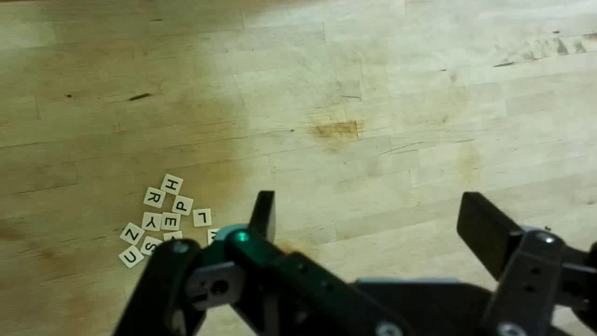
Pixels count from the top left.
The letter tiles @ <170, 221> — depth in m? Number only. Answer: 0.372
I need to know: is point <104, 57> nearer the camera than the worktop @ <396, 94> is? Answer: yes
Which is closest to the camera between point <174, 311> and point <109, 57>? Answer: point <174, 311>
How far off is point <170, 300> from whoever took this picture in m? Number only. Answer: 0.085
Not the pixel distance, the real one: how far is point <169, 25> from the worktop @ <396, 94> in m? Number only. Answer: 0.268
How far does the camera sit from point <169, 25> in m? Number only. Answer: 0.363
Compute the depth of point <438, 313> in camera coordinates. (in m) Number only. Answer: 0.084
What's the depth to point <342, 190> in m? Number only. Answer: 0.411
